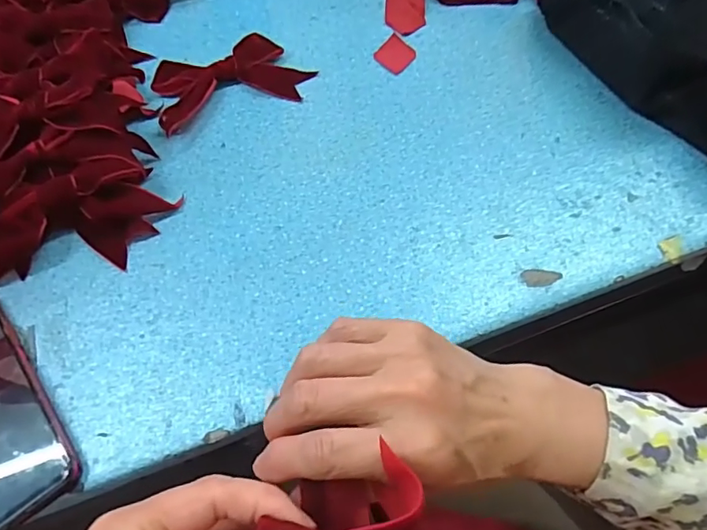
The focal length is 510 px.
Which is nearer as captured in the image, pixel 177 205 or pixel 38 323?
pixel 38 323

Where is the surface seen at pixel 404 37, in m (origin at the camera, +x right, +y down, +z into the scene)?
(0.048, -0.215, 0.482)

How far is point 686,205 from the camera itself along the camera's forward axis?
14.77 inches

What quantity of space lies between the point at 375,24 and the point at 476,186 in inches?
8.24

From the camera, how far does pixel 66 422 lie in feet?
1.043

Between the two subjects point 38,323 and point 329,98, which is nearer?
point 38,323

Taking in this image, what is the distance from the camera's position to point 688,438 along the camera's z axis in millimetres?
243

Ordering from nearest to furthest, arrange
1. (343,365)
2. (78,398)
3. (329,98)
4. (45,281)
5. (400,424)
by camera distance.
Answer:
1. (400,424)
2. (343,365)
3. (78,398)
4. (45,281)
5. (329,98)

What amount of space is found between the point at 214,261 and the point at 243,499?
8.14 inches

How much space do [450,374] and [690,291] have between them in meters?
0.928

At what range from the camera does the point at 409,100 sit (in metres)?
0.441

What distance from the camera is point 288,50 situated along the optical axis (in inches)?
18.91

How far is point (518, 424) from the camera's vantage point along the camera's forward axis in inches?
9.13

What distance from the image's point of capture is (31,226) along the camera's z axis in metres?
0.360

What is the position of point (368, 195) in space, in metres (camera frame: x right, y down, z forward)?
(0.011, -0.053, 0.394)

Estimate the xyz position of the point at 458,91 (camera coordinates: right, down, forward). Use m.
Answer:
(0.091, -0.152, 0.446)

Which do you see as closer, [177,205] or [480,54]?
[177,205]

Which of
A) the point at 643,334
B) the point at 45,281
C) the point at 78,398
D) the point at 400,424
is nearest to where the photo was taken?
the point at 400,424

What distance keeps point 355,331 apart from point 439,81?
30.1 cm

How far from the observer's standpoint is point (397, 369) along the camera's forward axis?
0.702 ft

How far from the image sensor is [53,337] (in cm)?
34.8

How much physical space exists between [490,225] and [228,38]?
12.41 inches

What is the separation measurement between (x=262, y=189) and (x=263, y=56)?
147 mm
